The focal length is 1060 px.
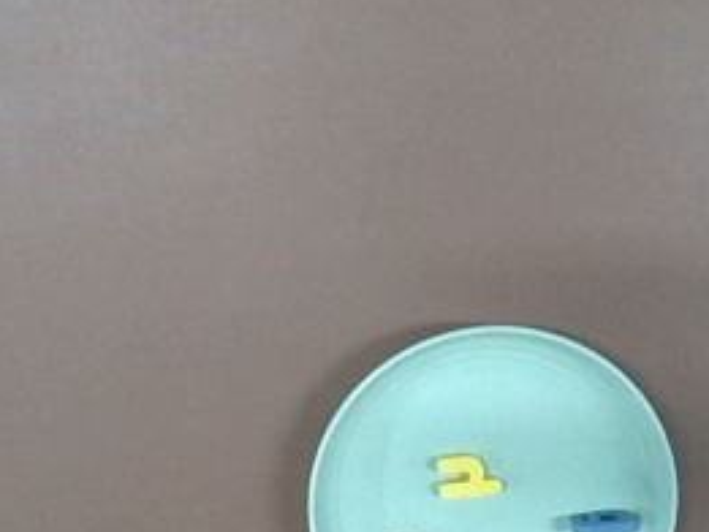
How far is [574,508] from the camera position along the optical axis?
58.4cm

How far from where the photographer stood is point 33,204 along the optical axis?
1.859 feet

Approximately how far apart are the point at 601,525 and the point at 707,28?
0.271 m

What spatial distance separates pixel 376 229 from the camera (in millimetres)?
571

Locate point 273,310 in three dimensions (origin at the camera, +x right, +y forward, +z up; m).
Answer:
(-0.045, 0.575, -0.025)

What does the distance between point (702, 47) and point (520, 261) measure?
14.7 cm

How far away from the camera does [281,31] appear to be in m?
0.560

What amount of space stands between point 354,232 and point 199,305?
0.306 feet

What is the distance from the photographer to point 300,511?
587mm

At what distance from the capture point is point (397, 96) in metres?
0.564

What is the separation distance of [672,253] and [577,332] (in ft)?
0.218

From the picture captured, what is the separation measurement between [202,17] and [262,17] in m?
0.031

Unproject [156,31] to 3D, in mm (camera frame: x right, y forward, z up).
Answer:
(-104, 559, 122)

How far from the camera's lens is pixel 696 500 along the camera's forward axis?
0.590 meters

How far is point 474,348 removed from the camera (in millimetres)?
567

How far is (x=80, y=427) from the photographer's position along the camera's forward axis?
58.0 cm

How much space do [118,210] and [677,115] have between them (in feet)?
0.994

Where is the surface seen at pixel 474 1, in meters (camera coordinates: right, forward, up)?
(0.062, 0.560, 0.137)
